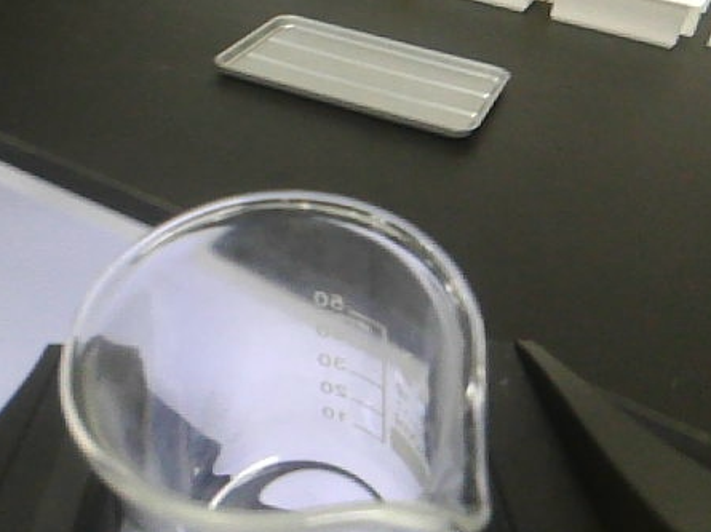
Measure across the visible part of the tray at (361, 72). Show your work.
Real size ≈ 23.9 cm
Edges: (240, 41), (490, 105)
Apparent size = sqrt((490 - 240)^2 + (105 - 41)^2) = 258 px
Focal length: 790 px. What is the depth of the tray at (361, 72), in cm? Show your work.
Depth = focal length * real size / apparent size = 790 * 23.9 / 258 = 73.2 cm
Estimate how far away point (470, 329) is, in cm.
10.8
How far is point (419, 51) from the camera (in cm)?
76.0
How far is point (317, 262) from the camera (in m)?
0.122
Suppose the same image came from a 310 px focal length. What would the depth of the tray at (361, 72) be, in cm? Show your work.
Depth = focal length * real size / apparent size = 310 * 23.9 / 258 = 28.7 cm
